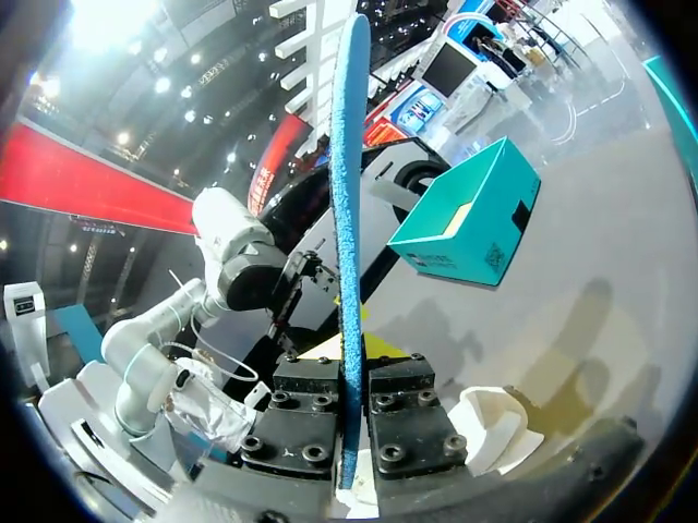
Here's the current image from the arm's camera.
Input: Does the teal box seen at column 469, row 223 fall at a range of less than 20 cm from the camera? Answer in JSON.
Output: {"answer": false}
Input: Along the viewing direction, how far away is the insole seen at column 349, row 208, in cm? Round it. Answer in JSON.
Output: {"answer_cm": 7}
Input: Which is the closer of the two, the spot at column 476, row 178 or the spot at column 409, row 94? Answer in JSON.
Output: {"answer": "spot at column 476, row 178"}
Input: i need the depth for the spot at column 429, row 163
(in cm) Round it. Answer in JSON.
Output: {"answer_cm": 277}
